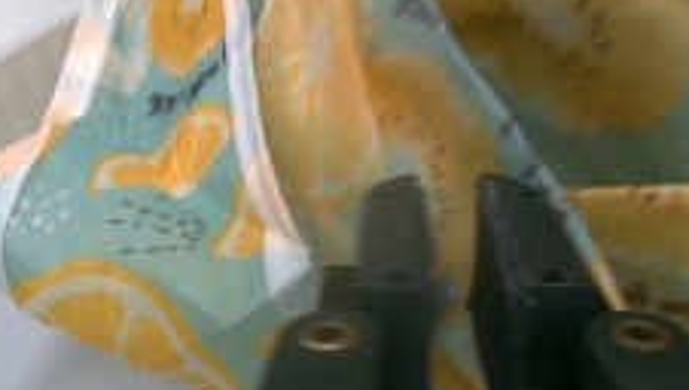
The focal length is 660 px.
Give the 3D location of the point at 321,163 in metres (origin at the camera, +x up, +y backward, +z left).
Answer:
(0.005, -0.100, 0.003)

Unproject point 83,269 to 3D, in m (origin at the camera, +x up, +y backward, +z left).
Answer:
(-0.011, -0.099, 0.038)

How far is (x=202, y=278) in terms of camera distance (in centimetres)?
9.6

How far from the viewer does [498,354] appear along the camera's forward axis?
0.255ft

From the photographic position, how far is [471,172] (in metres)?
0.092

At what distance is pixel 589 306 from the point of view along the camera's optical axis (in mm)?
71

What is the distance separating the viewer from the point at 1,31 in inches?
8.55

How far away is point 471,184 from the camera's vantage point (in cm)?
9.2

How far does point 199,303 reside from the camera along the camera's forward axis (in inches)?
3.72

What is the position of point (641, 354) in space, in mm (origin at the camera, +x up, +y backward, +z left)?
(-16, -63, -29)

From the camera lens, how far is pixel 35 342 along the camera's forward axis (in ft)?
0.505

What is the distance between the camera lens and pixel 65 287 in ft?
0.326

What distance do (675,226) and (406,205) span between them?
35 millimetres
